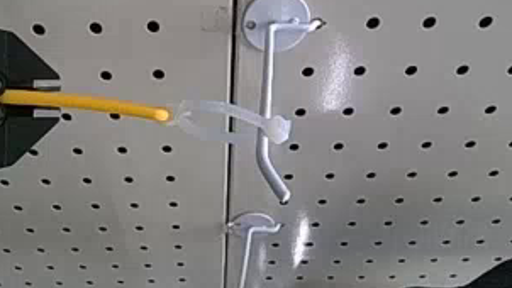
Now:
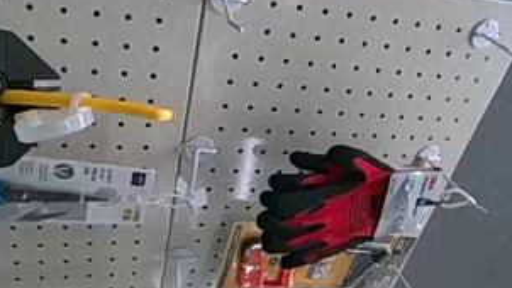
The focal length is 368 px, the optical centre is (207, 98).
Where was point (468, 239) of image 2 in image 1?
out of view
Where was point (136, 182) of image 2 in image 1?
out of view
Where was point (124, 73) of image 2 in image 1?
[123, 148]
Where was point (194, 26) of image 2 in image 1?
[221, 76]
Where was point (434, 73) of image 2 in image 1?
out of view
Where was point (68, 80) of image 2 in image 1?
[45, 163]
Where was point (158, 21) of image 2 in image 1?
[159, 73]
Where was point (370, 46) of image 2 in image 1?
out of view
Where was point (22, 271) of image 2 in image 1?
out of view
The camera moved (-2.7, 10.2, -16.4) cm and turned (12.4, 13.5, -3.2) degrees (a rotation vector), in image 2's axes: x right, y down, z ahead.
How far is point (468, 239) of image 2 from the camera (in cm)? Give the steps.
Match in image 1: out of view, so can't triangulate
Depth: about 135.9 cm
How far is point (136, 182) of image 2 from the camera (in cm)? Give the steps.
Match in image 1: out of view, so can't triangulate
Depth: about 32.2 cm
